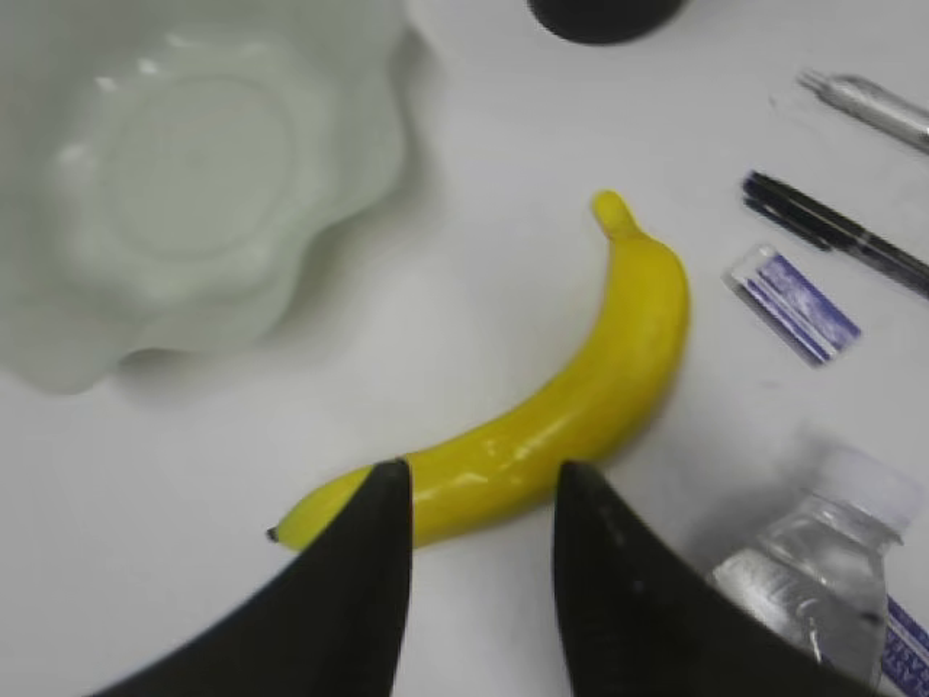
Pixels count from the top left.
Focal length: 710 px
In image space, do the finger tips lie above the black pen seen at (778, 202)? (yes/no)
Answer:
no
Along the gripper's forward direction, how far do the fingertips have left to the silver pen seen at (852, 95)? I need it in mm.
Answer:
202 mm
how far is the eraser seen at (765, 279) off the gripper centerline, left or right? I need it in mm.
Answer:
111 mm to the right
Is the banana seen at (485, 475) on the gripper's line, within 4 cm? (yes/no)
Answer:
no
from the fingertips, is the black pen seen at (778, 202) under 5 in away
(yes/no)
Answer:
no
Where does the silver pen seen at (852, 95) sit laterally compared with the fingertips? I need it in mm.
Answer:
152 mm to the right
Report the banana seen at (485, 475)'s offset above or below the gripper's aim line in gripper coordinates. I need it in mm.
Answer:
66 mm down
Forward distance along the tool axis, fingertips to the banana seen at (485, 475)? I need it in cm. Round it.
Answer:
11 cm
